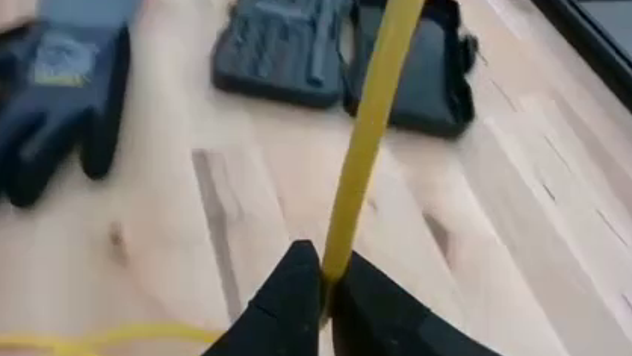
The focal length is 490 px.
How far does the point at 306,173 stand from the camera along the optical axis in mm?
311

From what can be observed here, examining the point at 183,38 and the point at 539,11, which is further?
the point at 539,11

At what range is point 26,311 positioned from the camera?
0.224 m

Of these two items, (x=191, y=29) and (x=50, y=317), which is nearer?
(x=50, y=317)

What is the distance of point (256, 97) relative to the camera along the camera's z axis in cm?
33.7

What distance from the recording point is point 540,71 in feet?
1.408

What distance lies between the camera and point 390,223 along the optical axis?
30.2 cm

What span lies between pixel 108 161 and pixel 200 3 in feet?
0.577

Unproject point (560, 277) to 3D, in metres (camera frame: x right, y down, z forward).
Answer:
(0.146, 0.060, 0.306)

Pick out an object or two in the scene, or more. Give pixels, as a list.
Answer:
- yellow cord (380, 103)

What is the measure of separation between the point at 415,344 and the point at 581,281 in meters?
0.288

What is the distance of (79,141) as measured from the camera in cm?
27.8

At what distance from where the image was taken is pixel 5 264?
23.5 cm

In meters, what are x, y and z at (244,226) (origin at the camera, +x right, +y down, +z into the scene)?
(-0.041, 0.028, 0.278)

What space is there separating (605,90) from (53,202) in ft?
1.429

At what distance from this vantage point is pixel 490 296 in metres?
0.287

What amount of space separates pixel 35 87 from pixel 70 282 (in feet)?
0.420

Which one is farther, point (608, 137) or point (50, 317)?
point (608, 137)
